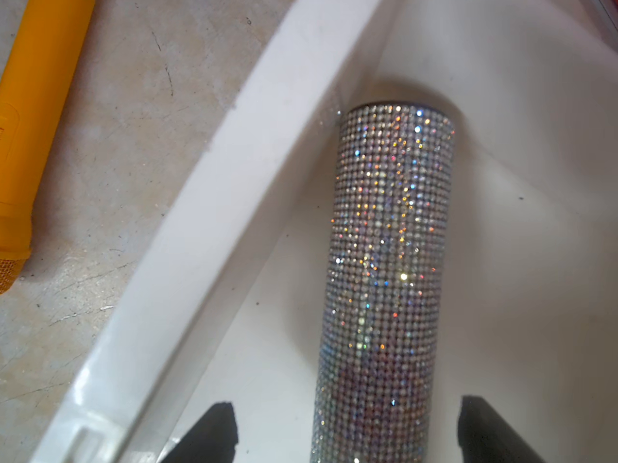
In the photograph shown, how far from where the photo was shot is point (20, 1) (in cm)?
27.9

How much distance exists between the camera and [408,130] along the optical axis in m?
0.10

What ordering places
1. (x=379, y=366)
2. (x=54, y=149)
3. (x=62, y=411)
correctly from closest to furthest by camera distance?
(x=62, y=411)
(x=379, y=366)
(x=54, y=149)

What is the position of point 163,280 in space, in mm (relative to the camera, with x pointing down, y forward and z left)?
(10, 74, 31)

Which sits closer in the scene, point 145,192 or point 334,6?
point 334,6

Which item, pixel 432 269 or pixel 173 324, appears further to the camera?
pixel 432 269

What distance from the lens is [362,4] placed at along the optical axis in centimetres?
7.3

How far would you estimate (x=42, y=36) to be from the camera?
0.832 feet

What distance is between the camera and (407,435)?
10.4 cm

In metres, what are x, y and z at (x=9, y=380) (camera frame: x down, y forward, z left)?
(0.111, 0.281, 0.234)

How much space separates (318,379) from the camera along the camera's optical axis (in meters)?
0.12

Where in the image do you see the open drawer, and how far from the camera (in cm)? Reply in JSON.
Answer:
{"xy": [227, 184], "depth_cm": 7.4}

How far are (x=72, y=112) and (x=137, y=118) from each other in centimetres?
4.7

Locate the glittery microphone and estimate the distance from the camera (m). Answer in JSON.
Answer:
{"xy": [383, 286], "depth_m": 0.103}

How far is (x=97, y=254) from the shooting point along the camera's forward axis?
0.933ft

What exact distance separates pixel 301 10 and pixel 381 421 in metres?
0.11

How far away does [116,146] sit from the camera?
285mm

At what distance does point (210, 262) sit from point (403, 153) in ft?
0.22
